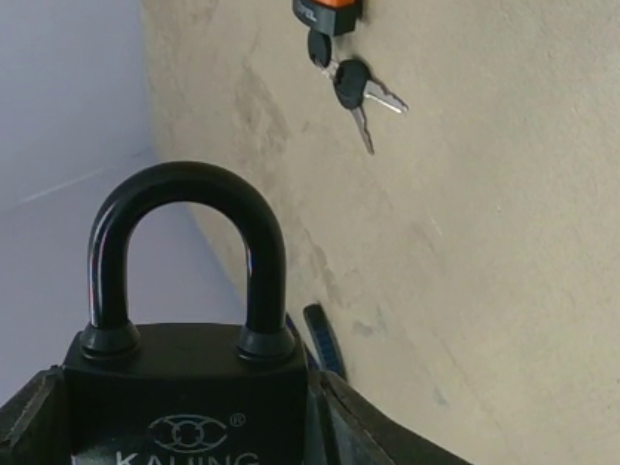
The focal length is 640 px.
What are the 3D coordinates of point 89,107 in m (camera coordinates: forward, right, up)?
(0.821, -0.291, 0.166)

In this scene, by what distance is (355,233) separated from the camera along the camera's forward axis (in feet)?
1.617

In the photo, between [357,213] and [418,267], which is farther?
[357,213]

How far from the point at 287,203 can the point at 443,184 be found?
22.5cm

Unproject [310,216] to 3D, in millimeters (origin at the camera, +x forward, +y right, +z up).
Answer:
(553, -2, 13)

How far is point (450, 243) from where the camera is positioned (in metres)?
0.396

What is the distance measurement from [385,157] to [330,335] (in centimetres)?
24.6

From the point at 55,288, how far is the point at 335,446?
0.823 meters

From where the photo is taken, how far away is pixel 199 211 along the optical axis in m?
0.875

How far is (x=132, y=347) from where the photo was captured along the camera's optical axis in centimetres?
13.6

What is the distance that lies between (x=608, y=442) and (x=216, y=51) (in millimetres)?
425

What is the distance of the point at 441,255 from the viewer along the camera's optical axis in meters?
0.410

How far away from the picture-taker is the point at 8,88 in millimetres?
718

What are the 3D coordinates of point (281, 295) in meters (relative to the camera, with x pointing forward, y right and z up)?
(0.140, -0.007, -0.014)

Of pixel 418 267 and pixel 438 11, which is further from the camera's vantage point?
pixel 418 267

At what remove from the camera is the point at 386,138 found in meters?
0.409

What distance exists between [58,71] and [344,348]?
46.9cm

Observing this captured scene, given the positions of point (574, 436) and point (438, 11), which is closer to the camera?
point (438, 11)

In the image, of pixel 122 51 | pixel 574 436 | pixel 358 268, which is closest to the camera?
pixel 574 436

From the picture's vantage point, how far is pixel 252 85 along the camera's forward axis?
546 millimetres

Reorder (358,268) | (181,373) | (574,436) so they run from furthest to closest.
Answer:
1. (358,268)
2. (574,436)
3. (181,373)

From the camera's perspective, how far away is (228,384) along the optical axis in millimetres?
131

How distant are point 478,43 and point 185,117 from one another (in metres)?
0.485
